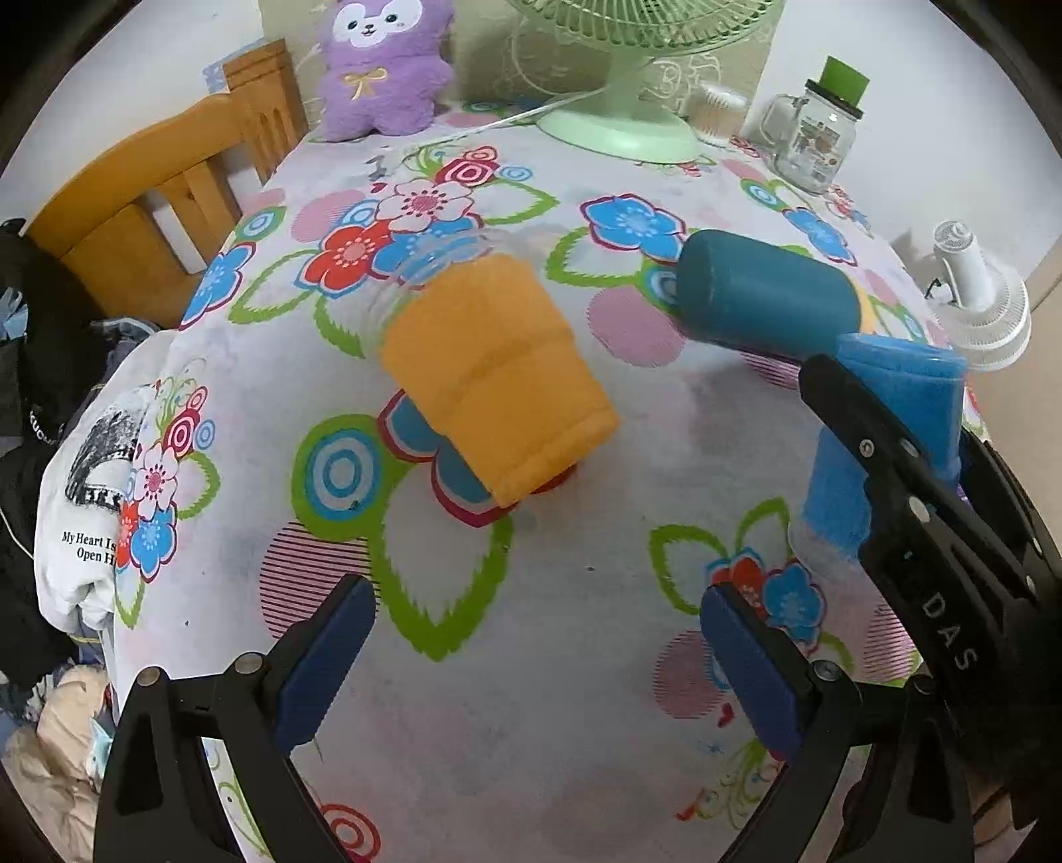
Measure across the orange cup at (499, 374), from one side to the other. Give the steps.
True size: about 5.9 cm
Edge pixels: (432, 428), (567, 322)
Apparent size = sqrt((567 - 432)^2 + (428 - 322)^2) = 172 px
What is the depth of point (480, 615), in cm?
14.7
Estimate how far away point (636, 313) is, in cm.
20.8
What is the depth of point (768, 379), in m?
0.199
